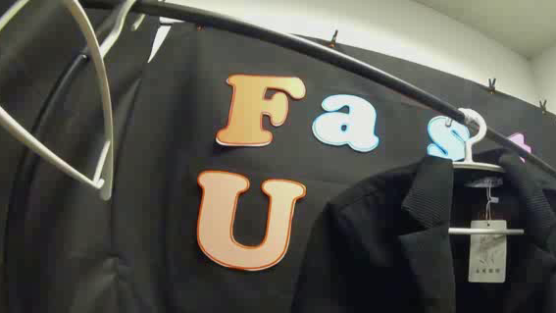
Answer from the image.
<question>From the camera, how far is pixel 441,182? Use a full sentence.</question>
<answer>Pixel 441,182 sits 32.5 cm from the camera.</answer>
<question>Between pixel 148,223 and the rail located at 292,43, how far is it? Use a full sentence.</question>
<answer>A string stretched from the rail located at 292,43 to pixel 148,223 would measure 78.2 cm.</answer>
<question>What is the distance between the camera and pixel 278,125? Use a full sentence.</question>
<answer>The distance between the camera and pixel 278,125 comes out to 101.2 cm.</answer>
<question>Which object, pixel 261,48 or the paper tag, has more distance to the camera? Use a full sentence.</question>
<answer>Of pixel 261,48 and the paper tag, the one sitting further away is pixel 261,48.</answer>
